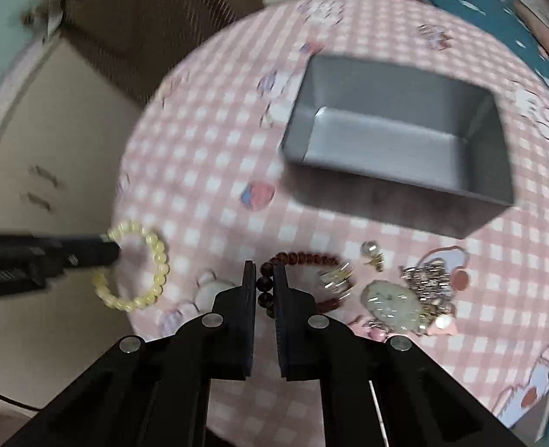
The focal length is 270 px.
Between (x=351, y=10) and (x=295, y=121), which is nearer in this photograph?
(x=295, y=121)

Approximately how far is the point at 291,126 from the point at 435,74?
112mm

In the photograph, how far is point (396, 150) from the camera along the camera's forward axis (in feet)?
0.637

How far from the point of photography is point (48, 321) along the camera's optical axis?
468 mm

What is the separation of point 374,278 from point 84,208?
78.0cm

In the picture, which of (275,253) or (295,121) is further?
(275,253)

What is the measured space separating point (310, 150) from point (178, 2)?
1.916ft

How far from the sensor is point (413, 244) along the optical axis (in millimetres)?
173

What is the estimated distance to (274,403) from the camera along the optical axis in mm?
157

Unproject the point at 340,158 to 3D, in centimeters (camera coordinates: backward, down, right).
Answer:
(-20.1, -5.0, 5.2)

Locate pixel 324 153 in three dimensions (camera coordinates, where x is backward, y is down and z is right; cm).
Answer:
(-20.6, -5.6, 4.1)

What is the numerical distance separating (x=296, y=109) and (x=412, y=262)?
12.9cm

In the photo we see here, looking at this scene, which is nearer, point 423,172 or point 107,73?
point 423,172

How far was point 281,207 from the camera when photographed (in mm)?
200

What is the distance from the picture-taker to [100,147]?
27.39 inches

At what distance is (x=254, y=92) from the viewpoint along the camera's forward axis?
0.242 m

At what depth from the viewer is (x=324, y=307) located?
0.171m

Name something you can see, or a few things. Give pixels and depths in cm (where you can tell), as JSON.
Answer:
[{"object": "pale green oval pendant", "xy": [390, 305], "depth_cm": 16.4}, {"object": "pearl earring", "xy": [371, 253], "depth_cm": 17.8}, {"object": "dark red bead bracelet", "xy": [306, 258]}, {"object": "open grey rectangular box", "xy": [401, 182], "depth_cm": 12.0}]
